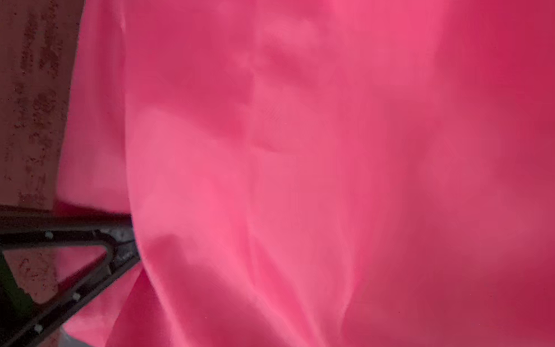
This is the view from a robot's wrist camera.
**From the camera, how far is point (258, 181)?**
Close to 10.2 cm.

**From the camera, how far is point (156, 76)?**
Close to 13.4 cm.

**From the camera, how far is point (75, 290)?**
Close to 17.4 cm.

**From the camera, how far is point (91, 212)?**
Close to 19.0 cm.

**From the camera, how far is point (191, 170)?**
Close to 12.4 cm.

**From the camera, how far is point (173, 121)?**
Close to 12.7 cm.

